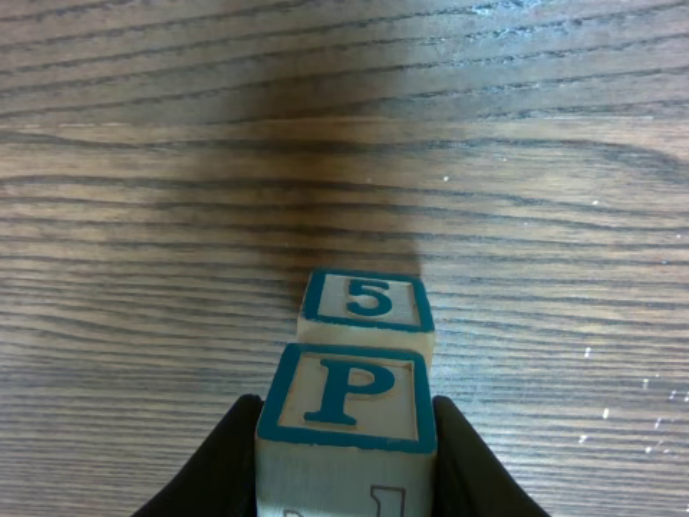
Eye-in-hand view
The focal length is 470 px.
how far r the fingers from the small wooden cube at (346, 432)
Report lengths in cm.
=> 2.0 centimetres
